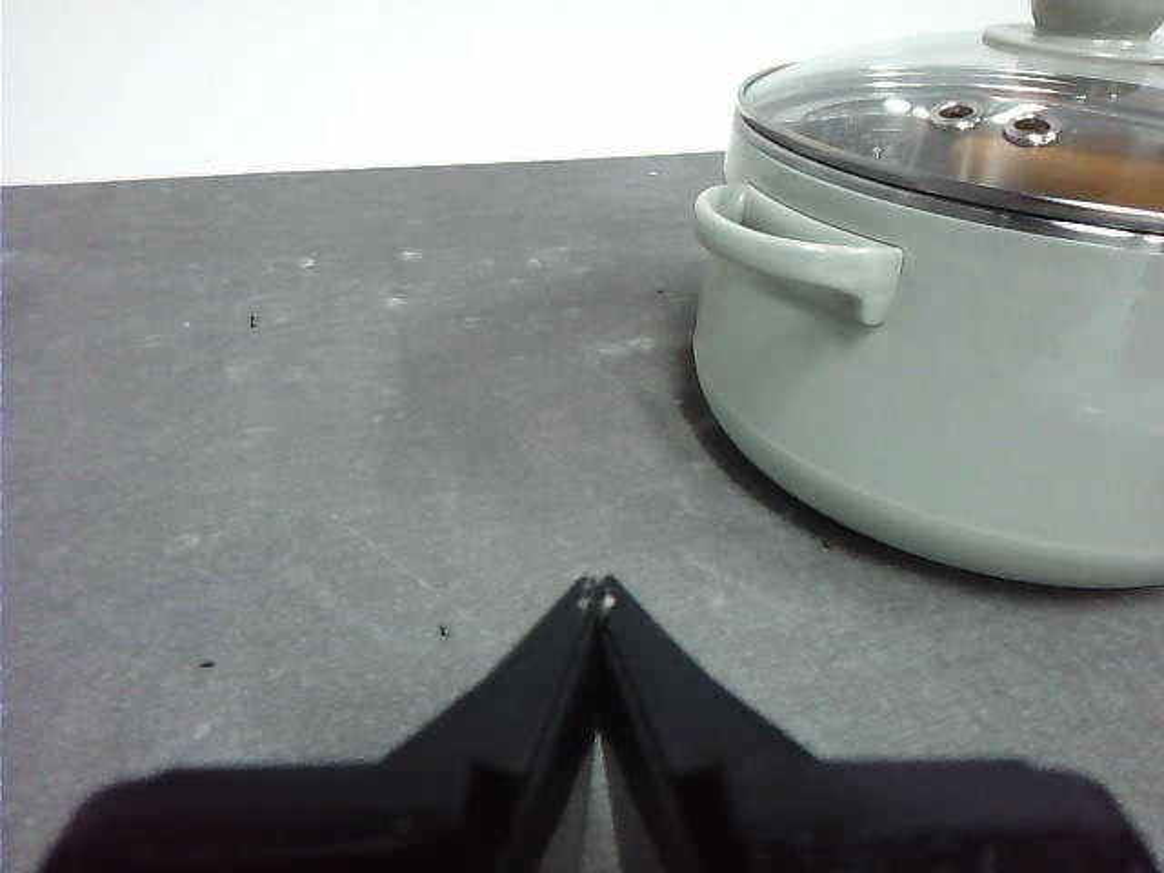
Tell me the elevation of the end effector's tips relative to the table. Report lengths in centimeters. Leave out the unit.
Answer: 10.8
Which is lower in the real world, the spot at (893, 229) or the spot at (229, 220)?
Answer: spot at (229, 220)
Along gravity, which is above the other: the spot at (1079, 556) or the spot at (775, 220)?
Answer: spot at (775, 220)
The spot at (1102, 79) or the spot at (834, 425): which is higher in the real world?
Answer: spot at (1102, 79)
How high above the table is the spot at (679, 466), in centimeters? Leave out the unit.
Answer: 0.0
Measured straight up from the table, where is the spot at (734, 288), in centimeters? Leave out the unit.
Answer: 8.5
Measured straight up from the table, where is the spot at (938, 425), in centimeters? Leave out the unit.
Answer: 7.0
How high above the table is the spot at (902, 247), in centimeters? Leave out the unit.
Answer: 12.0
